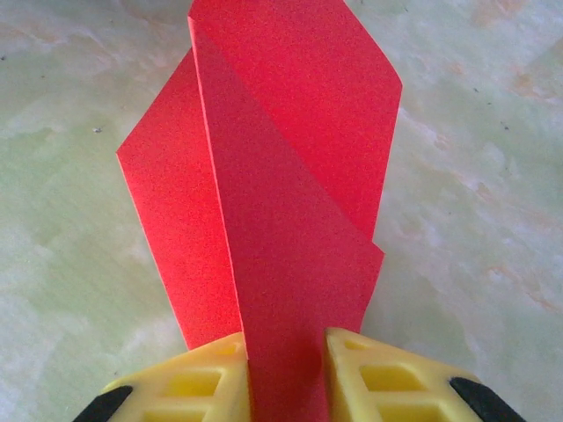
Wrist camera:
**what depth is the paper near <257, 206> at
[centimeters] Format: JSON**
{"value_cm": 8.4}

**The paper near <257, 206>: lateral and vertical shift needed to align the TCP, in centimeters? Format: JSON Count right and down as positive.**
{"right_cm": -0.8, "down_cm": -3.8}

